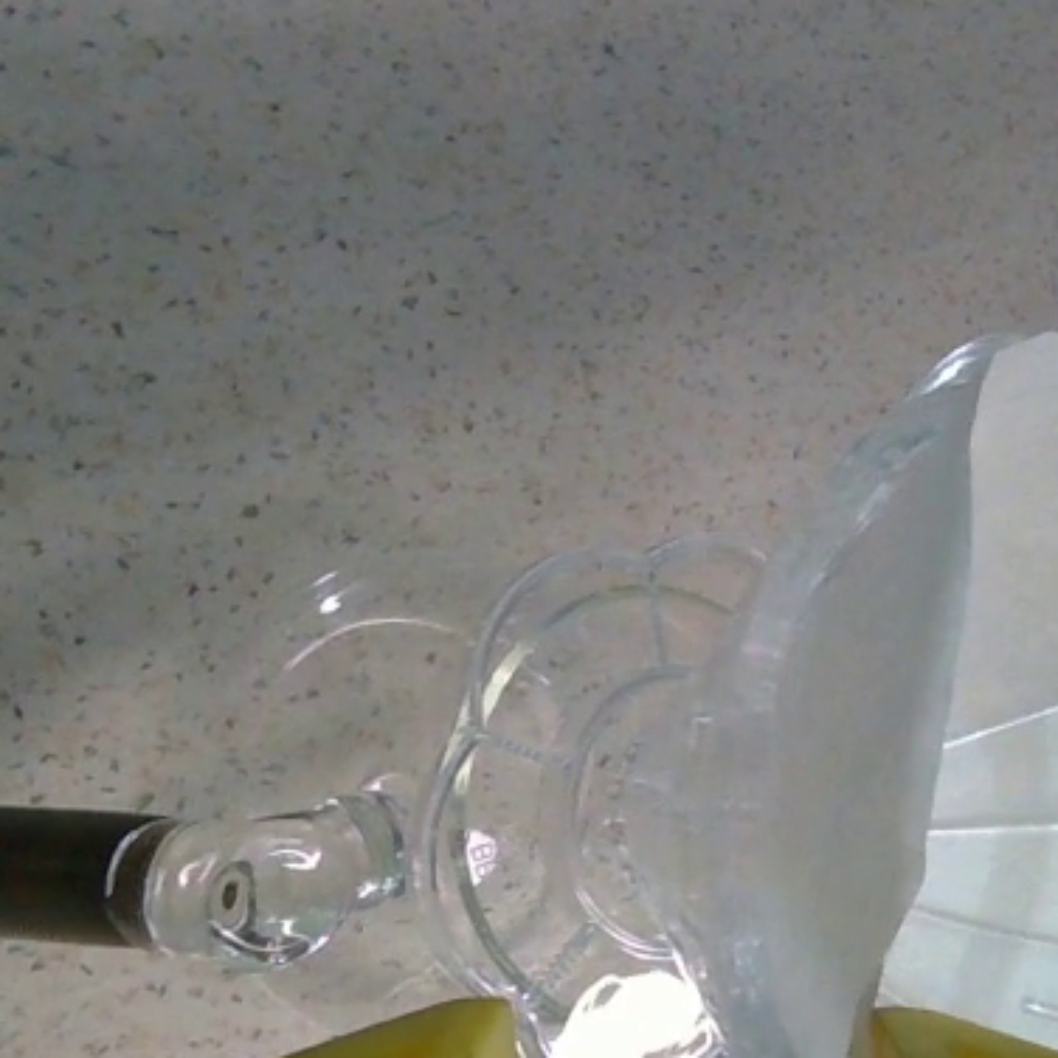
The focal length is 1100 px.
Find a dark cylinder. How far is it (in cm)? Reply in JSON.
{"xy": [12, 873], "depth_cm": 16.7}
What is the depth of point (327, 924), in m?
0.156
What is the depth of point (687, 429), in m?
0.334
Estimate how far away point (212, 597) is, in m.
0.252
